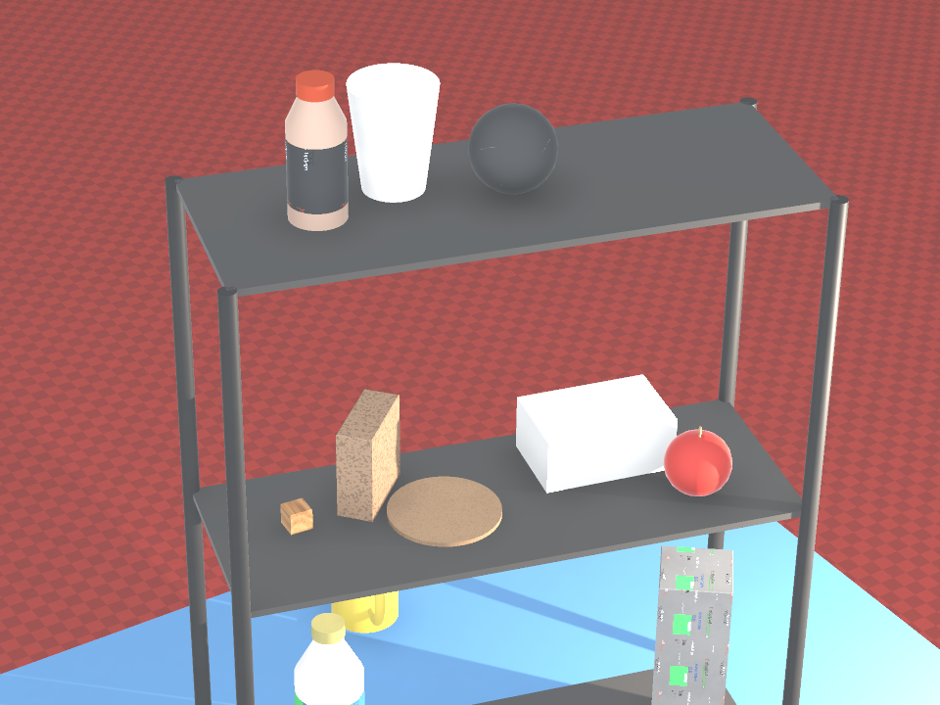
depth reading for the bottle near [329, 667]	2.32 meters
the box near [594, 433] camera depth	2.27 meters
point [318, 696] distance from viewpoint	2.33 meters
